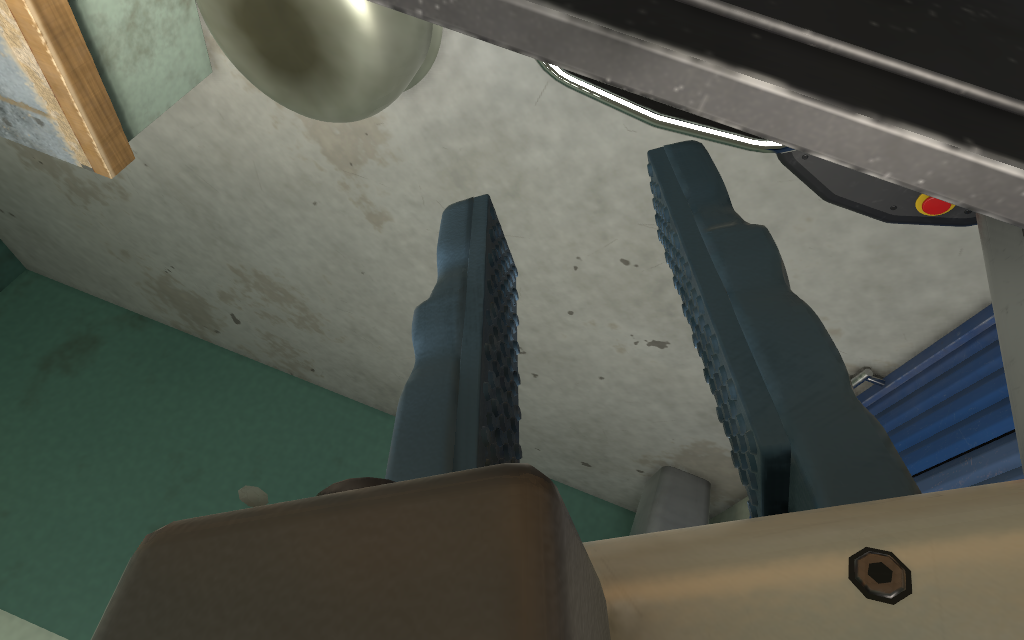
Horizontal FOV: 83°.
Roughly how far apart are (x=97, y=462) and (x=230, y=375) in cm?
61.6

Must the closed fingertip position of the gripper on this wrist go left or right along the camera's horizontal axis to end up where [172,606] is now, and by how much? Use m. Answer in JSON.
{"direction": "left", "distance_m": 0.020}

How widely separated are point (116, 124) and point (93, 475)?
6.239 ft

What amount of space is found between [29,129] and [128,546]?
180.0 centimetres

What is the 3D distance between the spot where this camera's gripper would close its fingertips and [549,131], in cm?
116.3

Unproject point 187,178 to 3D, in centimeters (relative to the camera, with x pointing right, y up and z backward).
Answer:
(-101.7, 44.3, -181.9)

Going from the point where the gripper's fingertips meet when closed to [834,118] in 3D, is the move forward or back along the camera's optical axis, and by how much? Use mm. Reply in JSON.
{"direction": "forward", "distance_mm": 28}

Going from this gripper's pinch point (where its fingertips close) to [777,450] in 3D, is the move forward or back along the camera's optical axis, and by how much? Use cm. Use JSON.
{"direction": "back", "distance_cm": 6.9}

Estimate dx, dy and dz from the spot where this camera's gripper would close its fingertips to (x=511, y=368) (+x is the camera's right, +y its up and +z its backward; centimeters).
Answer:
(0.1, -3.0, 2.6)

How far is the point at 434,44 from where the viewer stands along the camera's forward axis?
1.15 m

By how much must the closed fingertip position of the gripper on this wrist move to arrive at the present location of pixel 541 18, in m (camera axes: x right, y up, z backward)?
(0.010, 0.067, -0.034)

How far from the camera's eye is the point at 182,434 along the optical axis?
257.1 cm

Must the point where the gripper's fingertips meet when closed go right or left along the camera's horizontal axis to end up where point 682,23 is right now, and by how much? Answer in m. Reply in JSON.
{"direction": "right", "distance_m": 0.052}

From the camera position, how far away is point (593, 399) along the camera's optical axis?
6.641 ft

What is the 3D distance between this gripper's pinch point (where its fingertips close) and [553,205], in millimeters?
1284

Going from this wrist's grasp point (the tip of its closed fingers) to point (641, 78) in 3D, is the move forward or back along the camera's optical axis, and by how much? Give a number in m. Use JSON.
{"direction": "forward", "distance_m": 0.038}

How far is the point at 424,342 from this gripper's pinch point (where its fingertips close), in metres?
0.05

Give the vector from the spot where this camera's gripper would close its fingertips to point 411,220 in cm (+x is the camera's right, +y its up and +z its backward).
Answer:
(-27.7, 25.5, -147.5)

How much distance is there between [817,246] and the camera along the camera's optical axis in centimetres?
122.8

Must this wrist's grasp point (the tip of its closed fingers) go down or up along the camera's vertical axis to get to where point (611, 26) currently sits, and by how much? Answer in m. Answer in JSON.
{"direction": "up", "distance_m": 0.063}
